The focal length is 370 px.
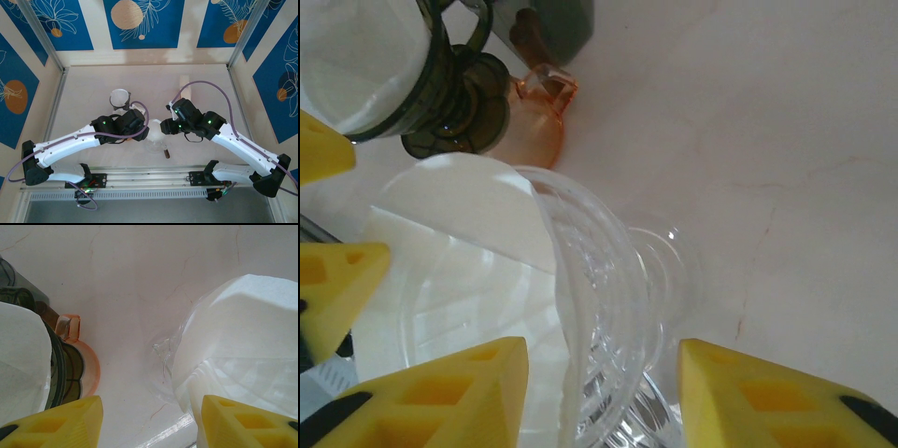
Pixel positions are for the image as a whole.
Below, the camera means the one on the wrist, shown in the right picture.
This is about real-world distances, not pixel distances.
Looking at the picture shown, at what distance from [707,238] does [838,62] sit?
0.161 meters

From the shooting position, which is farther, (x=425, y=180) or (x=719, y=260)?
(x=719, y=260)

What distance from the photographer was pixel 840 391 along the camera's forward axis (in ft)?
0.212

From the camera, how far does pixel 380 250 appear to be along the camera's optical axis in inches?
5.05

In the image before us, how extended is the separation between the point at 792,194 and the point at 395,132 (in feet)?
0.874

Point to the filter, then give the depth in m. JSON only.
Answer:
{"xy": [459, 251], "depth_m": 0.147}

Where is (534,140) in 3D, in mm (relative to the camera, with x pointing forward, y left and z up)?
(301, 51, 69)

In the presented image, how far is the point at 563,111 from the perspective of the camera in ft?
1.118

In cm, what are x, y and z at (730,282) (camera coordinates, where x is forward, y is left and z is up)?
(27.7, -10.1, -4.5)

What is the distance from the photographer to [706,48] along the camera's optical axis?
0.302 metres

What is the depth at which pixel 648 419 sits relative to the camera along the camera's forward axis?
0.288 m

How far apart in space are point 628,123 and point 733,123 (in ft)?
0.284

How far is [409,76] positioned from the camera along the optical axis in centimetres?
17.8

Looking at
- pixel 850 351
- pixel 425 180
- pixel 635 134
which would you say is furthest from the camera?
pixel 635 134

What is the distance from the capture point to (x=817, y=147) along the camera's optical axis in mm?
267

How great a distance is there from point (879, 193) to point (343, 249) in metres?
0.309

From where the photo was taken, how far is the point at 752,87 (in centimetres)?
28.7

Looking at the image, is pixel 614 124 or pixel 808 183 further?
pixel 614 124
